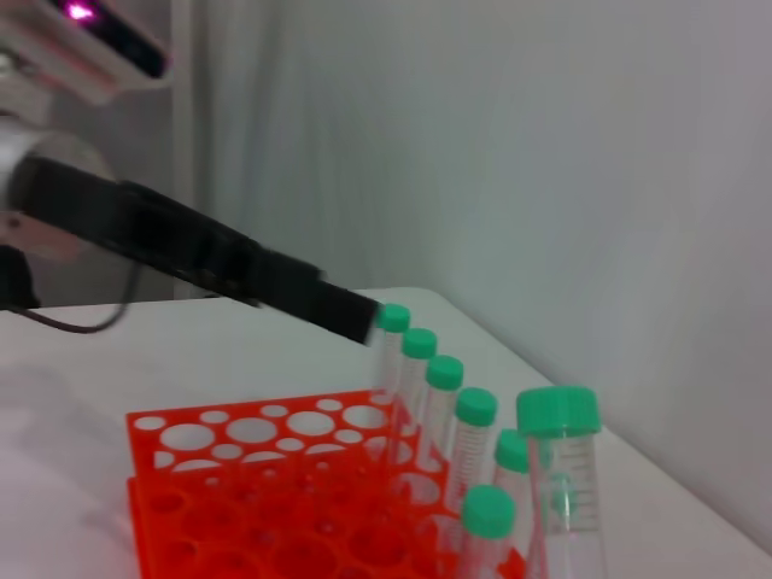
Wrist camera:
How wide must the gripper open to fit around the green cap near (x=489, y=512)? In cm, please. About 2.0 centimeters across.
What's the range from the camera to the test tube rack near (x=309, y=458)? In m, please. I'd say 0.428 meters.
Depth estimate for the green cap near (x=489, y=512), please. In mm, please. 273 millimeters, roughly.
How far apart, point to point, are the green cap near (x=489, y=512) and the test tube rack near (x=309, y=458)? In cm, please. It comes to 17.7 centimeters.
